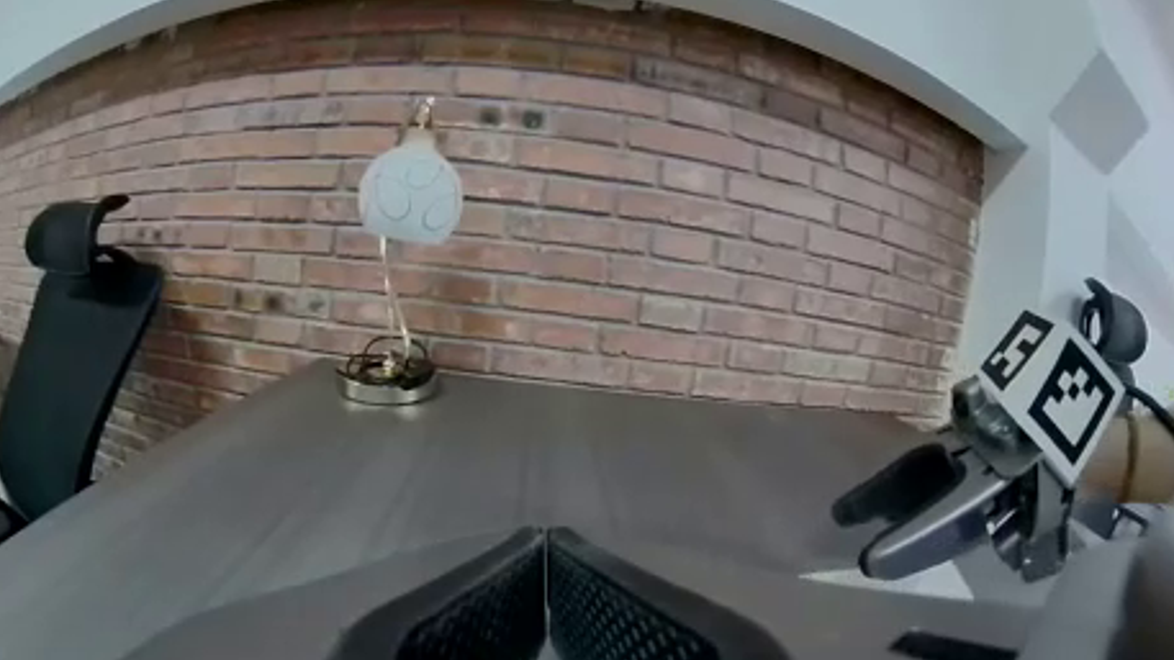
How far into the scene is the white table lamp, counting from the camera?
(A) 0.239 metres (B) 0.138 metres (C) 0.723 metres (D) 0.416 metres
D
